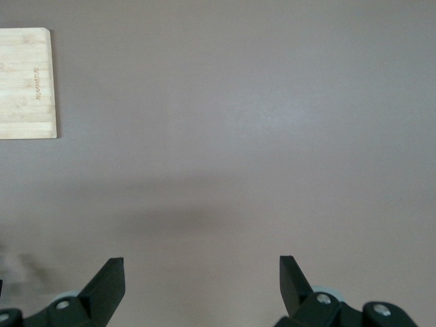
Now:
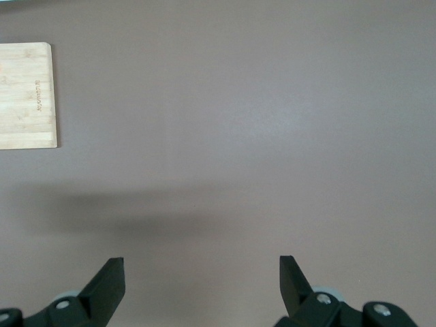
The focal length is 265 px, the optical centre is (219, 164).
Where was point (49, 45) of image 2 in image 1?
[48, 30]
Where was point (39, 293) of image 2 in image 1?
[39, 286]
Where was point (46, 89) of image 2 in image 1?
[45, 77]
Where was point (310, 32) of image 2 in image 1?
[321, 20]
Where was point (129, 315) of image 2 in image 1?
[131, 310]
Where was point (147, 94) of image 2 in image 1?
[150, 83]
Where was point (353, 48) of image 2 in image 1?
[366, 38]
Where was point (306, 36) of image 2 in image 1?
[317, 25]
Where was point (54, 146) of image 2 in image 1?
[54, 136]
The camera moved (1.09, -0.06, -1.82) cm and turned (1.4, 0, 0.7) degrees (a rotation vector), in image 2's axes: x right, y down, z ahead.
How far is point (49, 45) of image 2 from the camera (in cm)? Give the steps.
In image 1: (48, 30)
Lens distortion: small
With the camera's turn undone = (48, 30) rotated by (-1.4, 0, -0.7) degrees = (48, 40)
Parallax in y = 40 - 45 = -5 px, too small to triangulate
Depth: about 60.6 cm
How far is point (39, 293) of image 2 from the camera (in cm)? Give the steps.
In image 1: (39, 286)
Lens distortion: small
With the camera's turn undone = (39, 286) rotated by (-1.4, 0, -0.7) degrees = (38, 296)
Parallax in y = 296 - 293 = 3 px, too small to triangulate
Depth: about 64.9 cm
